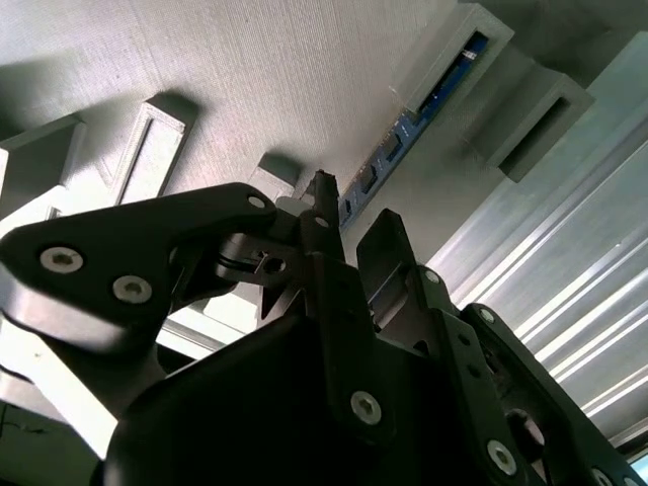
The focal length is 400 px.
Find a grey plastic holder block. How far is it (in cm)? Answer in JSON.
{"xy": [548, 101], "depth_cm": 12.8}
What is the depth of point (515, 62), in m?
0.143
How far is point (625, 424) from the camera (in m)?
0.251
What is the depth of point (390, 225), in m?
0.147
